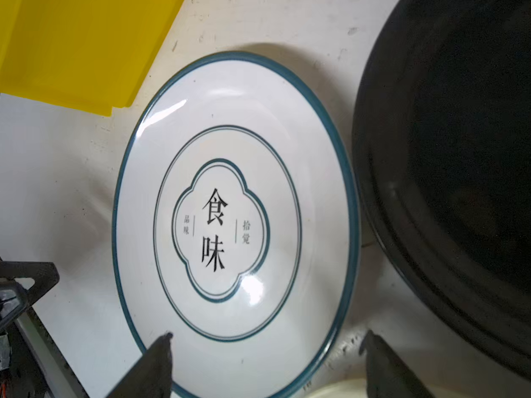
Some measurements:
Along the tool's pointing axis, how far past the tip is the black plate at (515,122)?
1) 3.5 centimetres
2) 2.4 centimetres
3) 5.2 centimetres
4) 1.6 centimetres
1) 3.5 centimetres
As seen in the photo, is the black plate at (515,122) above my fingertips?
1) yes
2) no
1) yes
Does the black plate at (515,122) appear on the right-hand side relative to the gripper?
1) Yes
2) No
1) Yes
